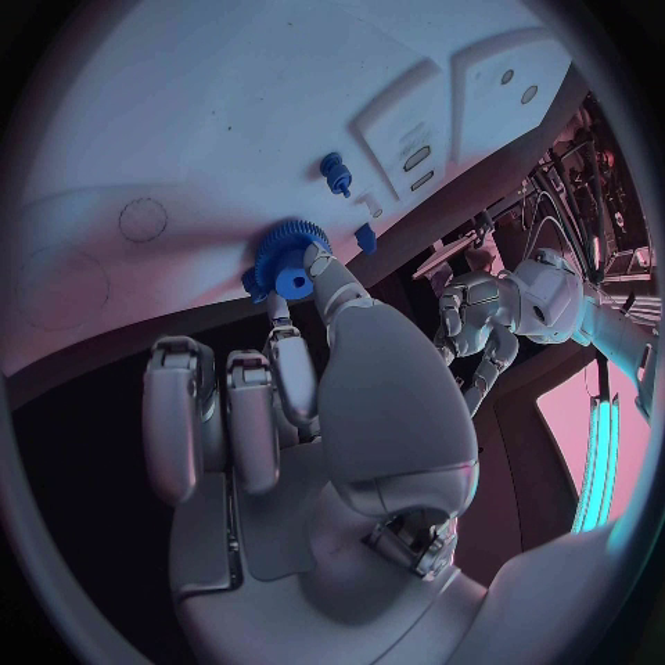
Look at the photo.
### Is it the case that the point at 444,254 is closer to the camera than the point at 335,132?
no

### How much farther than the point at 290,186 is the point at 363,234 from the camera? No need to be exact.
Around 0.09 metres deeper.

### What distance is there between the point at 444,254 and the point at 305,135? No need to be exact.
The distance is about 1.51 metres.

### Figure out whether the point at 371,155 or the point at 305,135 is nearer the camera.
The point at 305,135 is closer to the camera.

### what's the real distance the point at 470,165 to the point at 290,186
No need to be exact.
About 0.21 metres.

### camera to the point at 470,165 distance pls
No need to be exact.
Roughly 0.14 metres from the viewpoint.

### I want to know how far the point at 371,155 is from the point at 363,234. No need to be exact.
Roughly 0.09 metres in a straight line.

